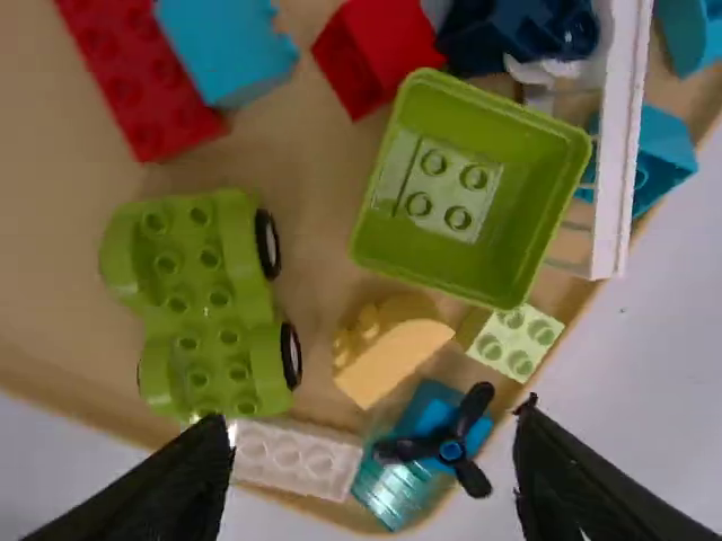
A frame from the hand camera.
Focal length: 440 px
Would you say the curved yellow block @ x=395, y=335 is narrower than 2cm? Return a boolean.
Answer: False
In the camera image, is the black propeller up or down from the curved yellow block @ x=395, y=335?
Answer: down
